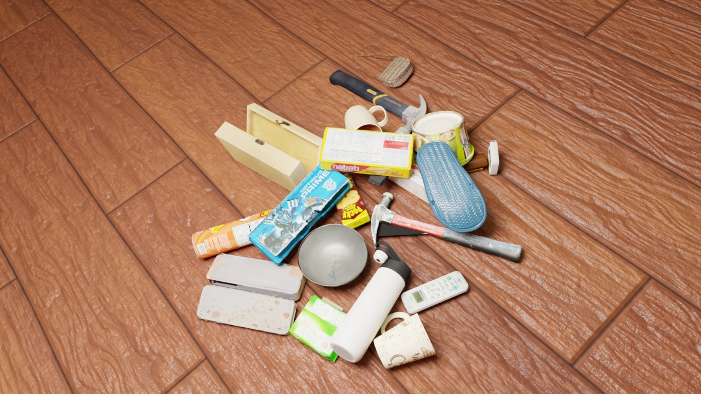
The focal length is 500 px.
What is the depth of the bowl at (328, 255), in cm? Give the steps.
Opposite edges: (297, 255), (367, 255)
Actual span across the line of sight ≈ 15.1 cm
Apparent span = 367 - 297 = 70 px
Distance from the camera = focal length · actual span / apparent span = 500 · 15.1 / 70 = 107.9 cm
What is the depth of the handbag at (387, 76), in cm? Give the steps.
Opposite edges: (353, 57), (411, 62)
Actual span across the line of sight ≈ 16.2 cm
Apparent span = √((411 - 353)² + (62 - 57)²) = 58 px
Distance from the camera = focal length · actual span / apparent span = 500 · 16.2 / 58 = 139.7 cm
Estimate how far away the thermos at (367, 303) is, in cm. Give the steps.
Opposite edges: (395, 253), (344, 359)
Actual span across the line of sight ≈ 23.4 cm
Apparent span = √((395 - 344)² + (359 - 253)²) = 118 px
Distance from the camera = focal length · actual span / apparent span = 500 · 23.4 / 118 = 99.2 cm
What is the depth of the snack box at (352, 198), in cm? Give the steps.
Opposite edges: (344, 174), (366, 223)
Actual span across the line of sight ≈ 12.6 cm
Apparent span = √((366 - 344)² + (223 - 174)²) = 54 px
Distance from the camera = focal length · actual span / apparent span = 500 · 12.6 / 54 = 116.7 cm
